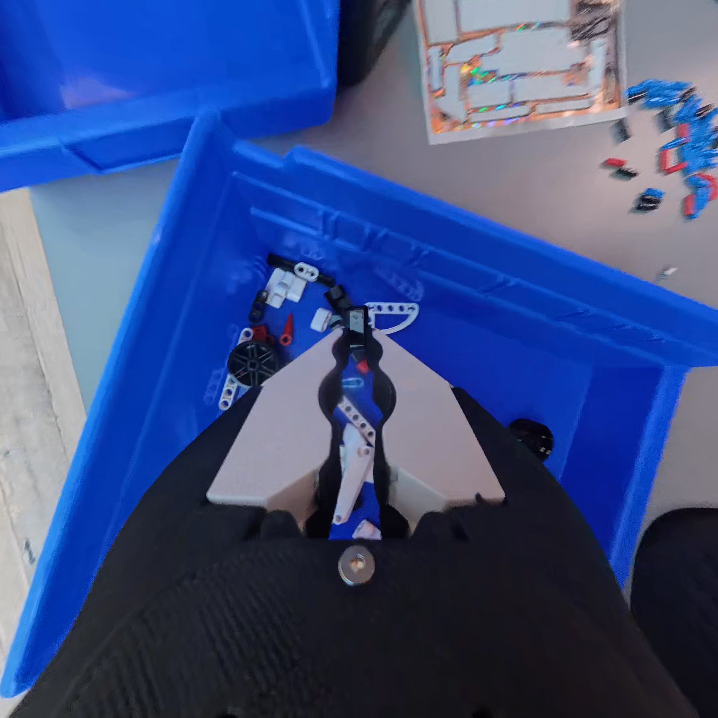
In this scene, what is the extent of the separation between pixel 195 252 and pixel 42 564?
124mm

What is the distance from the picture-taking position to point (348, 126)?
0.214 m

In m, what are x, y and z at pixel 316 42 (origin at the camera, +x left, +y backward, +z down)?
(0.022, -0.158, -0.166)

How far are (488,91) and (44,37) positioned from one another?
11.50 inches

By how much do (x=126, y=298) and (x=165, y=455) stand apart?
113 millimetres

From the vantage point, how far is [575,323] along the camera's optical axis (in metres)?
0.175

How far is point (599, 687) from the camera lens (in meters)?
0.039

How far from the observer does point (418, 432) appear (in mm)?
80

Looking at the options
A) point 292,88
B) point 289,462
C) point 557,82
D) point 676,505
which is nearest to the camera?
point 289,462

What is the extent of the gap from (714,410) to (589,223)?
191 millimetres

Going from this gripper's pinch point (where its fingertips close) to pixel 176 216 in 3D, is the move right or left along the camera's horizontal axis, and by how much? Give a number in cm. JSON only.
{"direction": "left", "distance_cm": 6.6}

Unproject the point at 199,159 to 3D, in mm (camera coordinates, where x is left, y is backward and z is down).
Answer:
(58, -109, -73)

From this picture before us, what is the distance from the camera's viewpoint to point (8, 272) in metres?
0.793

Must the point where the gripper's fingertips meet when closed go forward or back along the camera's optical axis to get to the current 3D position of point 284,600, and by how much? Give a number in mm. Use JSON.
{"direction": "back", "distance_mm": 107}

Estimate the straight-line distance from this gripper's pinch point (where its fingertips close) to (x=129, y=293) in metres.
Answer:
0.161

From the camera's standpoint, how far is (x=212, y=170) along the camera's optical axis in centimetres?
11.9

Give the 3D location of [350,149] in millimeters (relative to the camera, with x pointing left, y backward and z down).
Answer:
(6, -215, -150)

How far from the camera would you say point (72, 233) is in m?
0.193

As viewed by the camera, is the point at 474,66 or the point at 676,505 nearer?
the point at 474,66

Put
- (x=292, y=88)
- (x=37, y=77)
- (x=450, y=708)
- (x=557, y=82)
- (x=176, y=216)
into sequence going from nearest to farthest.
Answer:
(x=450, y=708) → (x=176, y=216) → (x=292, y=88) → (x=37, y=77) → (x=557, y=82)

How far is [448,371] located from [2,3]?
36.5 centimetres

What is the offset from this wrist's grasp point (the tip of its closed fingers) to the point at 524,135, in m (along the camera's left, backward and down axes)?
(-0.126, -0.077, -0.156)

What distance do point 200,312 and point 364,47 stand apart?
0.193 m

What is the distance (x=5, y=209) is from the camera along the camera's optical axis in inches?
31.03

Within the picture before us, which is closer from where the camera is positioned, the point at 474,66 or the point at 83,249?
the point at 83,249

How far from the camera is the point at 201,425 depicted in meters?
0.185

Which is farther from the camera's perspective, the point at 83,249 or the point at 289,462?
the point at 83,249
